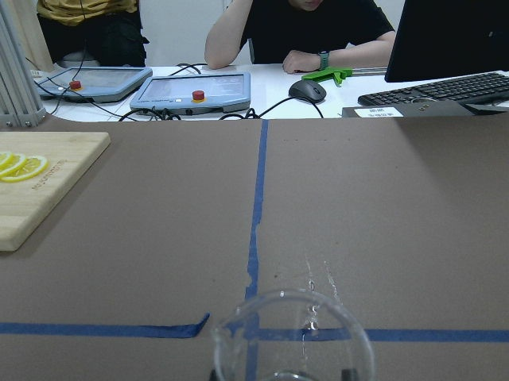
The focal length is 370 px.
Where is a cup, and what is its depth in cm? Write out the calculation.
Position in the image: (297, 335)
Opposite edges: (212, 335), (366, 335)
Apparent span = 366 - 212 = 154 px
Actual span ~ 11.5 cm
Distance from the camera = focal length * actual span / apparent span = 370 * 11.5 / 154 = 27.6 cm
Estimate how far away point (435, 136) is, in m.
0.537
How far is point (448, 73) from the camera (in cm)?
64.7
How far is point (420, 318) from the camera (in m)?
0.286
